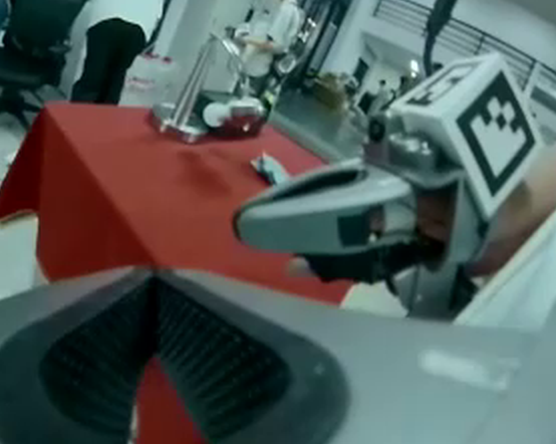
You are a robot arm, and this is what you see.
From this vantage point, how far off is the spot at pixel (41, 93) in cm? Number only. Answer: 170.0
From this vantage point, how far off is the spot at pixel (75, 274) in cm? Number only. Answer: 44.0
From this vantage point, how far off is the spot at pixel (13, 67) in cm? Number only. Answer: 103.0
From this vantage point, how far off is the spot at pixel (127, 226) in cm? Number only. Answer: 35.7
